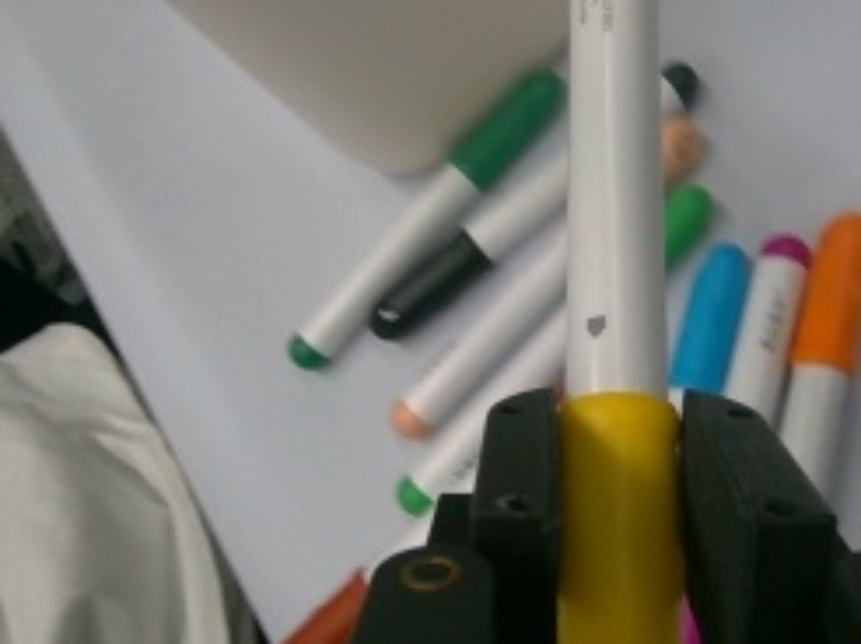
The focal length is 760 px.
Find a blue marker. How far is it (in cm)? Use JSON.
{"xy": [719, 288], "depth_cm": 22.3}
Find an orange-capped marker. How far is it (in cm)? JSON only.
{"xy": [834, 309], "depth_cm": 21.0}
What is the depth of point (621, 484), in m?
0.092
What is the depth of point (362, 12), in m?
0.207
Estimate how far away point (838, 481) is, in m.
0.209
